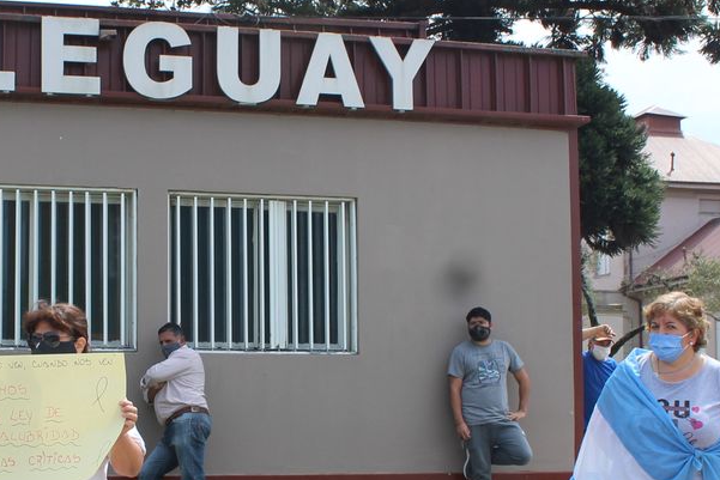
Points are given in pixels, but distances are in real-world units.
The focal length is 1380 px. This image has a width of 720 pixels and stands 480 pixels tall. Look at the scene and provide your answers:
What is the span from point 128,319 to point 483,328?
9.04 feet

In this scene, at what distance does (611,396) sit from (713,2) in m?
23.6

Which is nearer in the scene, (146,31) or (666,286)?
(146,31)

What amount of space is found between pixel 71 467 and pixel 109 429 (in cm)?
20

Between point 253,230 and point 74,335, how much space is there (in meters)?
5.60

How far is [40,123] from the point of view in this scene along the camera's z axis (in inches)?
405

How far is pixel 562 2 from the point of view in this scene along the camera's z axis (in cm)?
2734

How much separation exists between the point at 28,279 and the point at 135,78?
175cm

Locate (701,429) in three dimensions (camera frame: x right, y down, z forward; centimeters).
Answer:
(137, 77, 581)

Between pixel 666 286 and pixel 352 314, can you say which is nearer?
pixel 352 314

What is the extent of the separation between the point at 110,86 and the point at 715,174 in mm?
50838

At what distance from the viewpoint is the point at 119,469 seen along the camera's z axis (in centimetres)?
518

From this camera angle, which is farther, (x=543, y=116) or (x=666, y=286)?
(x=666, y=286)

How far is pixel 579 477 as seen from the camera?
604cm

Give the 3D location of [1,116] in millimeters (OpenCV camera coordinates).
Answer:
(-2688, -936, 10194)

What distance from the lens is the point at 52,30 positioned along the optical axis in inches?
404

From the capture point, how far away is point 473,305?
11347 mm

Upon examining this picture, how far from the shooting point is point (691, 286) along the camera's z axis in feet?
144

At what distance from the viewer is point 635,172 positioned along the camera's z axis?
83.4 feet

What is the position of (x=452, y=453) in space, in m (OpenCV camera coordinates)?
(0.72, 1.69, 11.04)

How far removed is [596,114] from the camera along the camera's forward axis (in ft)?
82.4
